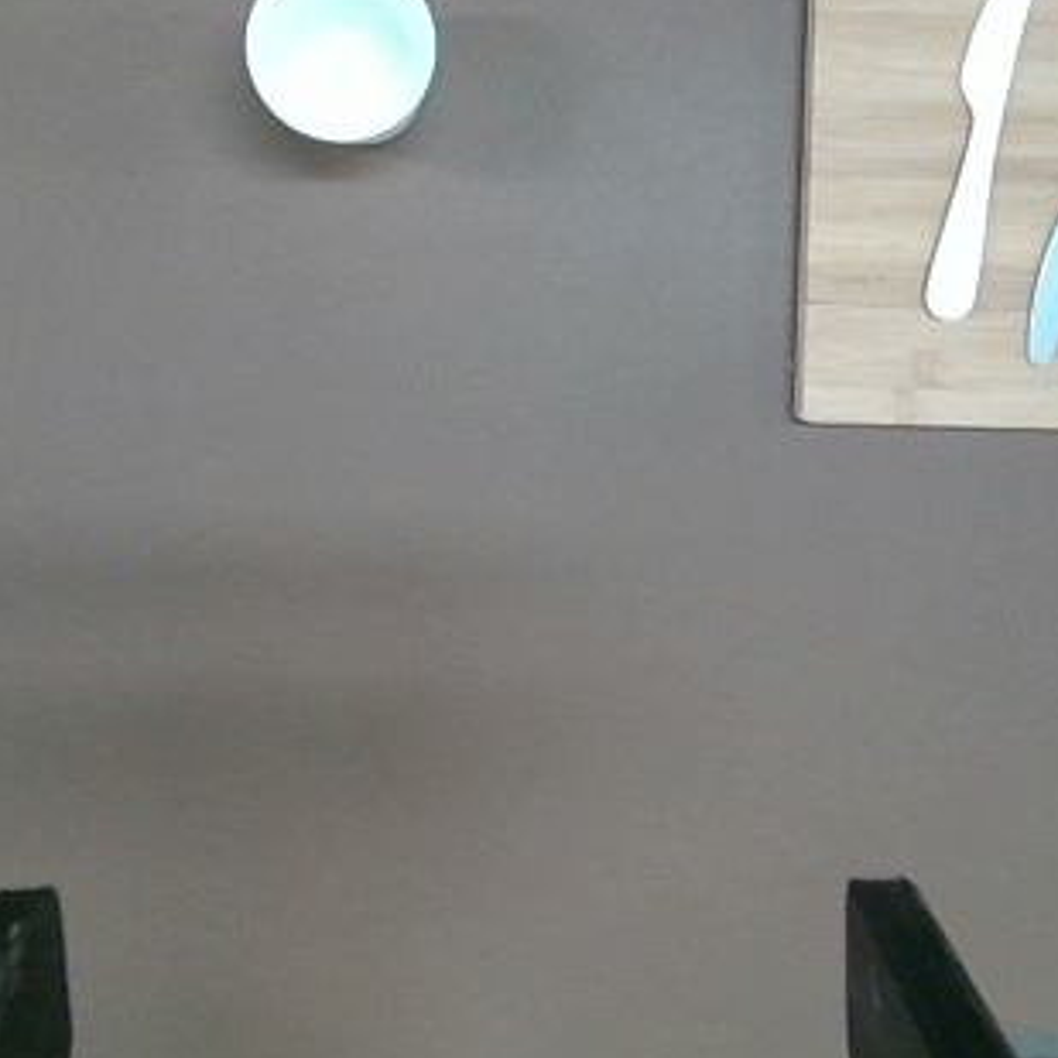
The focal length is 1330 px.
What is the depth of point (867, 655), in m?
0.633
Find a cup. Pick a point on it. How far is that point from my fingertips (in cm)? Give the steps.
Where the fingertips would meet: pixel (455, 905), depth ≈ 16.4 cm
Cup: pixel (340, 32), depth ≈ 55.8 cm
Forward = object depth - fingertip depth = 55.8 - 16.4 = 39.4 cm
Right of the fingertips ≈ -7.4 cm
Down from the fingertips ≈ -22.4 cm
Total distance = sqrt(forward^2 + right^2 + down^2) = sqrt(39.4^2 + (-7.4)^2 + (-22.4)^2) = 45.9 cm
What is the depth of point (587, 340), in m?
0.622
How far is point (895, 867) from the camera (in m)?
0.641
